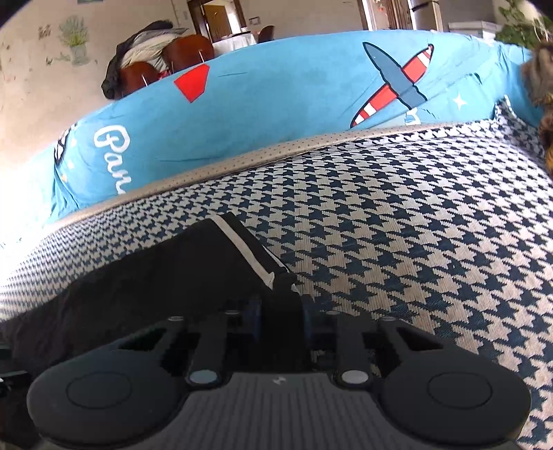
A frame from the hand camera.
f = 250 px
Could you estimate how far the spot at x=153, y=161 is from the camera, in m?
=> 0.375 m.
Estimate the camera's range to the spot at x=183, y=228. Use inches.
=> 10.8 in.
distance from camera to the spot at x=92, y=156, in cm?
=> 37.1 cm.
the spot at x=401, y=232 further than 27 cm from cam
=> No.
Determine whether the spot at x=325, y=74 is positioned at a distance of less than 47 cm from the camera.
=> Yes.
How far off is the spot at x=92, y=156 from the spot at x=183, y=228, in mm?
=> 299 mm.
